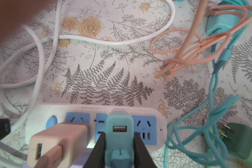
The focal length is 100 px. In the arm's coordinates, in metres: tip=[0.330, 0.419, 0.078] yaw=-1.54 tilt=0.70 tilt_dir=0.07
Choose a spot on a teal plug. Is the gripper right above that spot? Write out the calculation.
Teal plug: pixel (119, 134)
Going straight down, the gripper lands at: (119, 138)
Error right in the image ≈ 0.001 m
Error up in the image ≈ 0.006 m
Image right, in the arm's axes = (cos(yaw), sin(yaw)) = (cos(-1.54), sin(-1.54)) = (0.031, -1.000)
Image up, in the arm's axes = (-sin(yaw), cos(yaw)) = (1.000, 0.031)
Move = error right × image right + error up × image up = 0.001 × (0.031, -1.000) + 0.006 × (1.000, 0.031) = (0.006, -0.001) m
New position = tip + move = (0.330, 0.419) + (0.006, -0.001) = (0.336, 0.418) m
Distance to move = √(0.006² + (-0.001)²) = 0.006 m
Lined up (within 0.02 m)? 0.006 < 0.02, so yes
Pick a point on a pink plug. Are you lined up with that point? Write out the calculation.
Pink plug: pixel (55, 142)
Going straight down, the gripper lands at: (119, 138)
Error right in the image ≈ -0.054 m
Error up in the image ≈ 0.001 m
Image right, in the arm's axes = (cos(yaw), sin(yaw)) = (cos(-1.54), sin(-1.54)) = (0.031, -1.000)
Image up, in the arm's axes = (-sin(yaw), cos(yaw)) = (1.000, 0.031)
Move = error right × image right + error up × image up = -0.054 × (0.031, -1.000) + 0.001 × (1.000, 0.031) = (-0.001, 0.054) m
New position = tip + move = (0.330, 0.419) + (-0.001, 0.054) = (0.329, 0.473) m
Distance to move = √((-0.001)² + 0.054²) = 0.054 m
Lined up (within 0.02 m)? 0.054 ≥ 0.02, so no
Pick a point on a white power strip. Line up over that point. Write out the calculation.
White power strip: pixel (79, 109)
Going straight down, the gripper lands at: (119, 138)
Error right in the image ≈ -0.055 m
Error up in the image ≈ 0.025 m
Image right, in the arm's axes = (cos(yaw), sin(yaw)) = (cos(-1.54), sin(-1.54)) = (0.031, -1.000)
Image up, in the arm's axes = (-sin(yaw), cos(yaw)) = (1.000, 0.031)
Move = error right × image right + error up × image up = -0.055 × (0.031, -1.000) + 0.025 × (1.000, 0.031) = (0.023, 0.056) m
New position = tip + move = (0.330, 0.419) + (0.023, 0.056) = (0.353, 0.475) m
Distance to move = √(0.023² + 0.056²) = 0.061 m
Lined up before the move (within 0.02 m)? 0.061 ≥ 0.02, so no
